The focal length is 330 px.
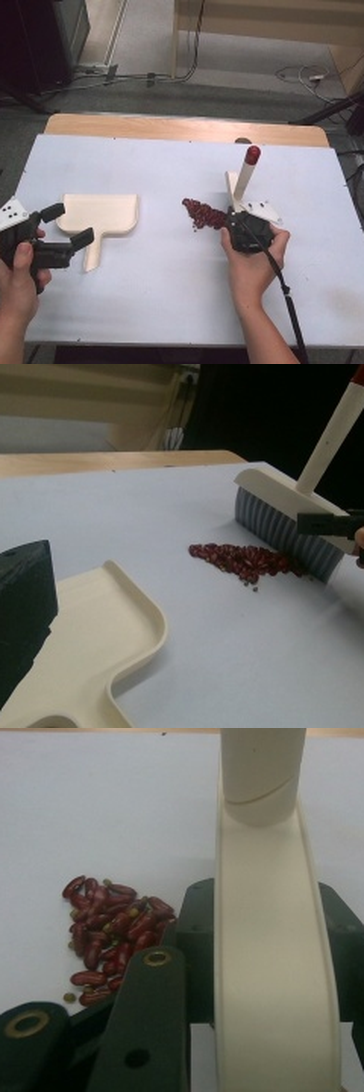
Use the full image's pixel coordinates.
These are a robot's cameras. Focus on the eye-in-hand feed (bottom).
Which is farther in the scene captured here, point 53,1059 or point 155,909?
point 155,909

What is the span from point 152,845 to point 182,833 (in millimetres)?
22

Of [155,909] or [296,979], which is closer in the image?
[296,979]

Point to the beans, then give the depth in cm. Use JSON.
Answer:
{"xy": [105, 933], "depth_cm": 17.4}

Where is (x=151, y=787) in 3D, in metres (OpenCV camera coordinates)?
(-0.023, -0.094, 0.260)

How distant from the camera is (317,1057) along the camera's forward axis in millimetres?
61

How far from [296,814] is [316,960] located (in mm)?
46

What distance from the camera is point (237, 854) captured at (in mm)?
88

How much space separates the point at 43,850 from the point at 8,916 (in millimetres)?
53

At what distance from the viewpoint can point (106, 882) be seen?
0.203 meters

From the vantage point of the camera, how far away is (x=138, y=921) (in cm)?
17.2

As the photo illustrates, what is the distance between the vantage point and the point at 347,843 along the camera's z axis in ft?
0.647

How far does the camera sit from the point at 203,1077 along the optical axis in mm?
129

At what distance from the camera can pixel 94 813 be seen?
248mm

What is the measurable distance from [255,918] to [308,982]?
0.019 metres

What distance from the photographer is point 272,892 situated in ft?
0.263

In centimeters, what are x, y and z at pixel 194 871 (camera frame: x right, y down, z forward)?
(0.8, -2.3, 20.0)

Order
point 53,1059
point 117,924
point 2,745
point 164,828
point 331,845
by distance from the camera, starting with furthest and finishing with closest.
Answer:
point 2,745, point 164,828, point 331,845, point 117,924, point 53,1059
